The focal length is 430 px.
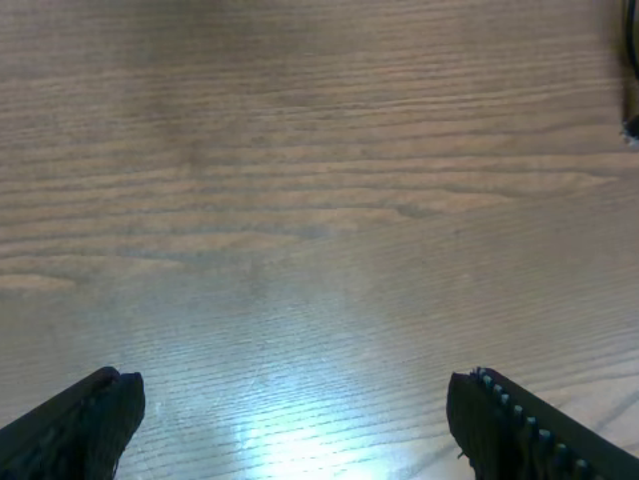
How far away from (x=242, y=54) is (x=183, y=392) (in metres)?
0.250

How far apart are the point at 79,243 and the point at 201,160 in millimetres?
102

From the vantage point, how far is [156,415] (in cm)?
30.3

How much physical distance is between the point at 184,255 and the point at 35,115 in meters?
0.137

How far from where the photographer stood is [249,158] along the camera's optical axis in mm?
315

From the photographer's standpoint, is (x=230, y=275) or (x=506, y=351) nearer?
(x=230, y=275)

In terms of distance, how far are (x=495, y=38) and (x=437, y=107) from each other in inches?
3.13

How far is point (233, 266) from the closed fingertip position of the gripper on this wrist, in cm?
22.7

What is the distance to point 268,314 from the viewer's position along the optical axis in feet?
1.053

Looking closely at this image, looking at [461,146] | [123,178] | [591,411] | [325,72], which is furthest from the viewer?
[591,411]

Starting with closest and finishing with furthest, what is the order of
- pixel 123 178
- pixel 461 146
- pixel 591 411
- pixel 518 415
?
pixel 518 415, pixel 123 178, pixel 461 146, pixel 591 411

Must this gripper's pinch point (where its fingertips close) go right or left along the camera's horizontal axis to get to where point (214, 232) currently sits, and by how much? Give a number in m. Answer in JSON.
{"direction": "left", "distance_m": 0.070}

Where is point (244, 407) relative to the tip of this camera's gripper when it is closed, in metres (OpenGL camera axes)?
(-0.050, -0.090, -0.223)

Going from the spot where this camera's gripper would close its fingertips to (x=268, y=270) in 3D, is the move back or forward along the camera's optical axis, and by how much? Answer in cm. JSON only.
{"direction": "forward", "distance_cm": 22.5}

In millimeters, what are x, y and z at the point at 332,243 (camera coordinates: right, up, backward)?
(9, -2, -331)

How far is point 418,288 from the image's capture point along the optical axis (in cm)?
34.9

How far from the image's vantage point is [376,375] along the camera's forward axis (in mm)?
342

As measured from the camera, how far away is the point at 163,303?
0.993 feet

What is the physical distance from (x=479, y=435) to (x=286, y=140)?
0.263 meters

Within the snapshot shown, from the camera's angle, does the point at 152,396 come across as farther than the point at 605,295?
No

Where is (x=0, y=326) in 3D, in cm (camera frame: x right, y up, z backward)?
(-21.5, -5.8, -27.8)

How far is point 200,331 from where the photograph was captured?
12.18 inches

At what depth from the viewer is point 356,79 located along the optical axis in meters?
0.333

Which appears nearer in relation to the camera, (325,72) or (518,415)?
(518,415)

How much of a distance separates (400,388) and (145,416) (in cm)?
19.4

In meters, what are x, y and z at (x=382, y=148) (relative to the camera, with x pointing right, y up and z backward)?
(0.049, 0.071, -0.339)

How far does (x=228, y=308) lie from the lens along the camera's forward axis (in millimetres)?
314
